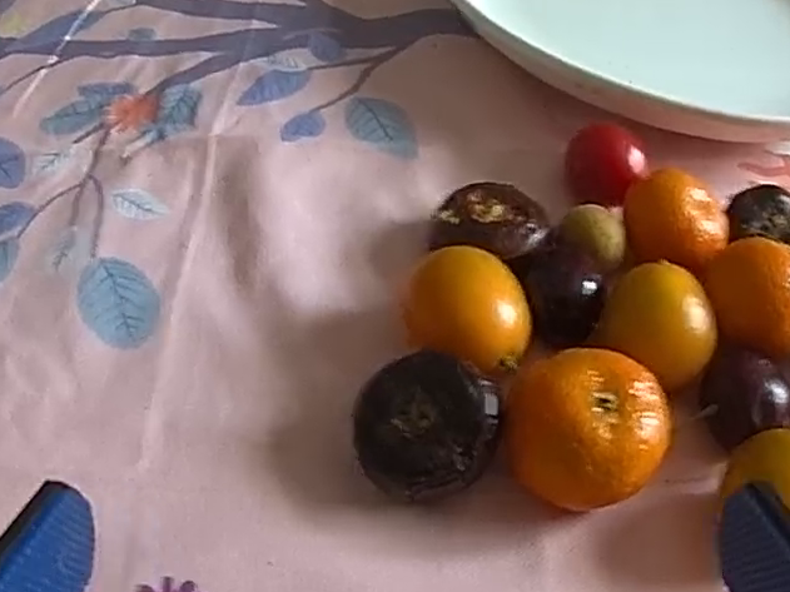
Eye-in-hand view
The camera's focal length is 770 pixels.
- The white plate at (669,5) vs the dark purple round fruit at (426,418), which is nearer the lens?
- the dark purple round fruit
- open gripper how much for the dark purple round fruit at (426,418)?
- 4 cm
